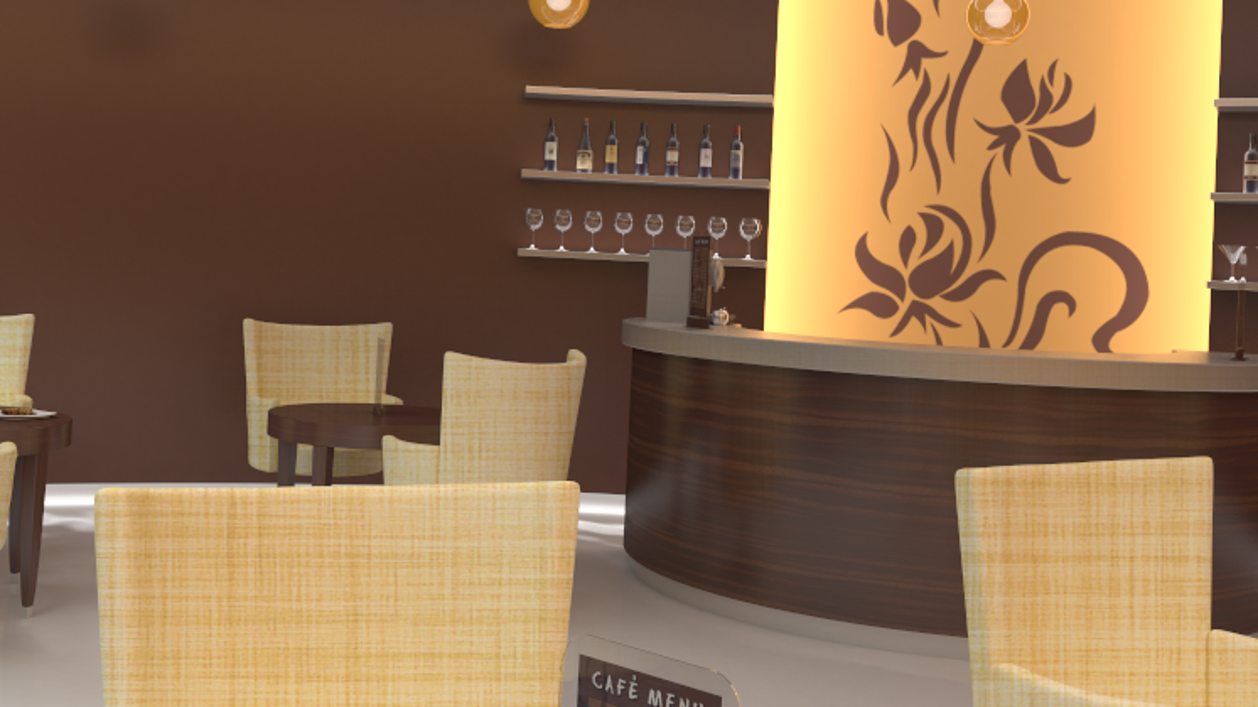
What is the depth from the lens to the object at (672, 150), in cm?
805.0
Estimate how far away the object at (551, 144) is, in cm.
807.0
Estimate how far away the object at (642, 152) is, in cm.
806.7
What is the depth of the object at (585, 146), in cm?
808.7
